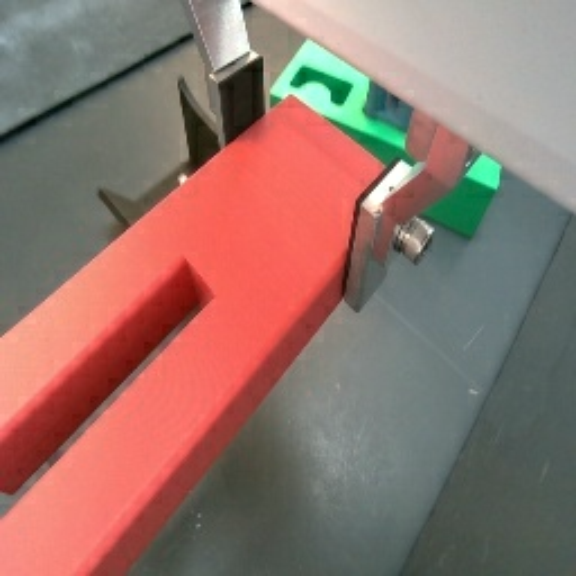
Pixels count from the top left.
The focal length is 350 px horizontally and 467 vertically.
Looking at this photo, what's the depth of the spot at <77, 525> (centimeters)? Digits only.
9.7
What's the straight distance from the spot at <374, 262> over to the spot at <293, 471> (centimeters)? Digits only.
16.0
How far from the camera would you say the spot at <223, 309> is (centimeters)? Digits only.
12.1
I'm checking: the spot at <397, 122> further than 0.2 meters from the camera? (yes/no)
yes
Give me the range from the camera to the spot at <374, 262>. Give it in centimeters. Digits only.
12.7
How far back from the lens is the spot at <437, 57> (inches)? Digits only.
2.5
